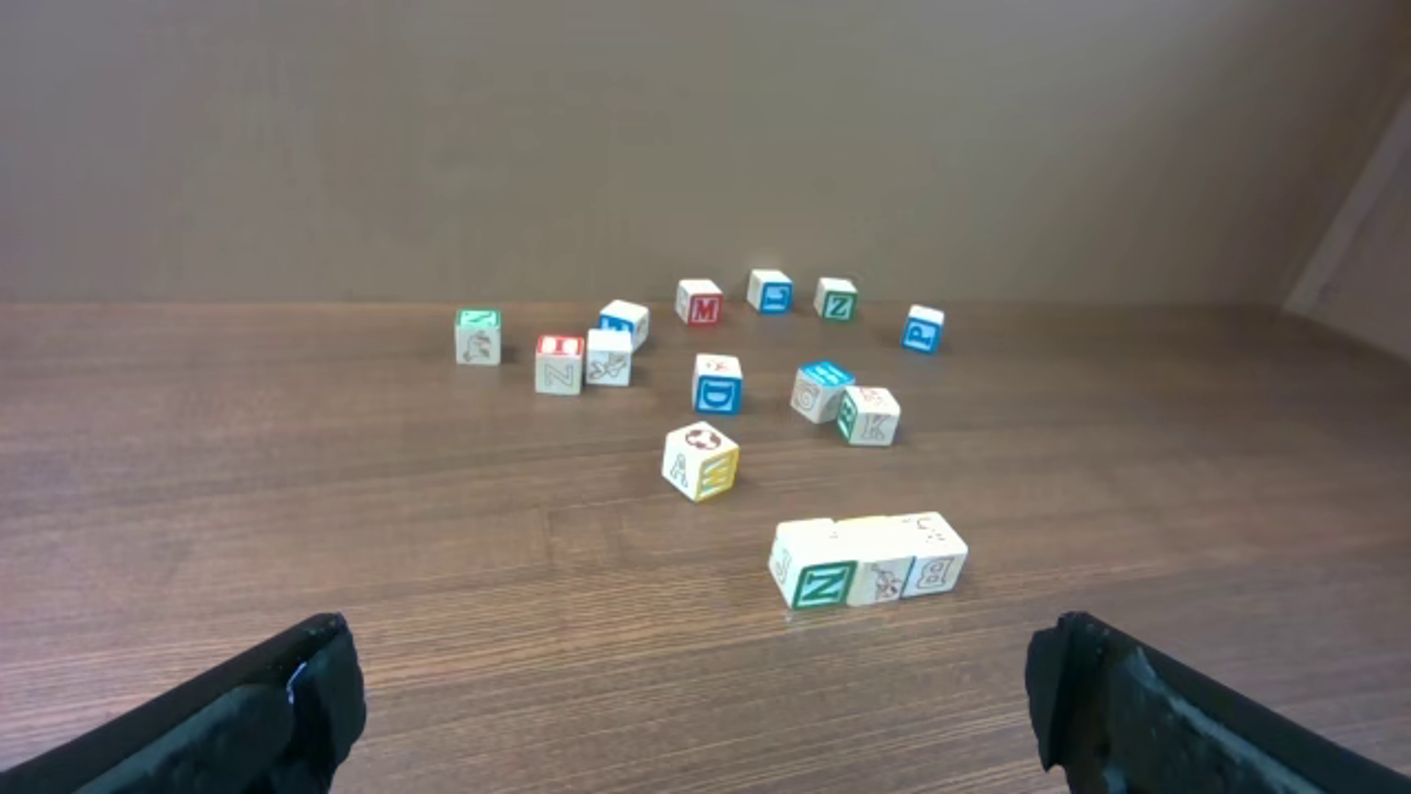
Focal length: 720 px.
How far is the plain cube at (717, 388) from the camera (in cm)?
49.3
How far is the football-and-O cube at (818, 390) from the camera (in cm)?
49.7
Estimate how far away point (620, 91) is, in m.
0.555
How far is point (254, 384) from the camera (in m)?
0.450
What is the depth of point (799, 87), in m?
0.596
